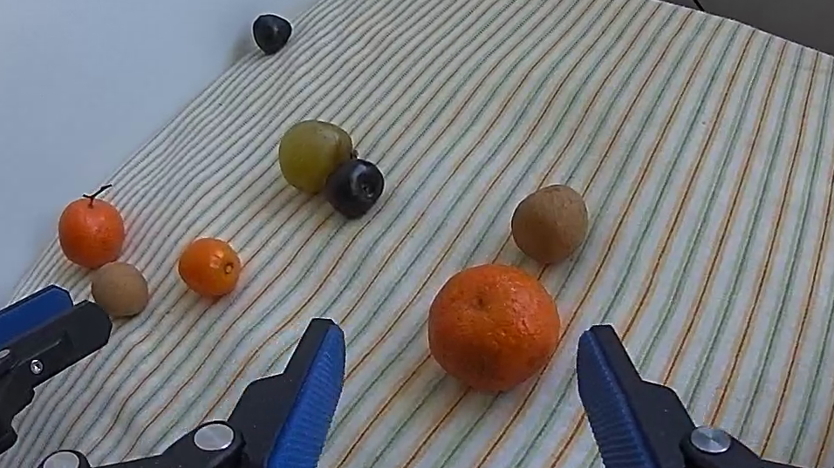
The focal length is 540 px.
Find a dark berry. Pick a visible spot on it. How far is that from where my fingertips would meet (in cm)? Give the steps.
Where the fingertips would meet: pixel (461, 349), depth ~ 12.9 cm
Dark berry: pixel (357, 185), depth ~ 21.5 cm
Ahead = object depth - fingertip depth = 21.5 - 12.9 = 8.6 cm
Right of the fingertips ~ -4.1 cm
Down from the fingertips ~ -4.3 cm
Straight-line distance = sqrt(ahead**2 + right**2 + down**2) = sqrt(8.6**2 + (-4.1)**2 + (-4.3)**2) = 10.5 cm
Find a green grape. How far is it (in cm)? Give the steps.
Location: (313, 149)
Edge pixels: (287, 179), (337, 126)
Size in pixels = sqrt((337 - 287)**2 + (179 - 126)**2) = 73 px
True size ~ 3.2 cm
Depth = focal length * true size / size in pixels = 540 * 3.2 / 73 = 23.7 cm
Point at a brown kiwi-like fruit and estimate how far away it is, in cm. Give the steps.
Location: (550, 220)
Edge pixels: (515, 242), (585, 207)
Size in pixels = sqrt((585 - 515)**2 + (242 - 207)**2) = 78 px
True size ~ 2.7 cm
Depth = focal length * true size / size in pixels = 540 * 2.7 / 78 = 18.7 cm
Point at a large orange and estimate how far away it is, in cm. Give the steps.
Location: (493, 322)
Edge pixels: (437, 295), (549, 358)
Size in pixels = sqrt((549 - 437)**2 + (358 - 295)**2) = 129 px
True size ~ 3.8 cm
Depth = focal length * true size / size in pixels = 540 * 3.8 / 129 = 15.9 cm
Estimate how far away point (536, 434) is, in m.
0.150
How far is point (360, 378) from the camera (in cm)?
17.3
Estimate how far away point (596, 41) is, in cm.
26.8
